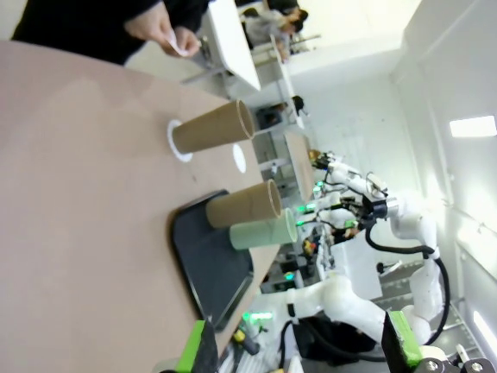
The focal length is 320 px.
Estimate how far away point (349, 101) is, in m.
5.043
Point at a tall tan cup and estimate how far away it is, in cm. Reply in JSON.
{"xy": [229, 124], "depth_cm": 59.0}
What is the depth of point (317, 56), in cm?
361.8
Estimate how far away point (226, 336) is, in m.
0.645
